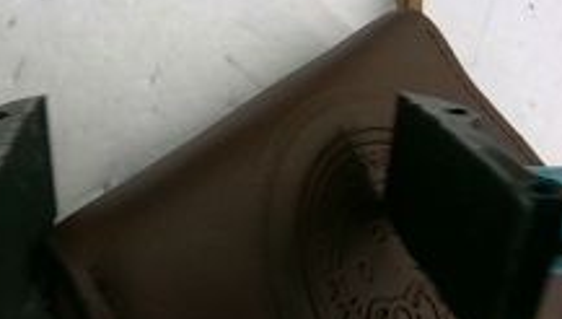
Q1. Which of these two is further from the camera: the brown pouch at 249,294, point 337,50?
(A) the brown pouch at 249,294
(B) point 337,50
A1. B

Q2. I'd like to know which is nearer the camera: point 133,110 or point 490,260.
(A) point 133,110
(B) point 490,260
A2. B

Q3. Depth to point 332,278, please.
(A) 3.4 centimeters
(B) 10.1 centimeters
(C) 5.9 centimeters
A3. B

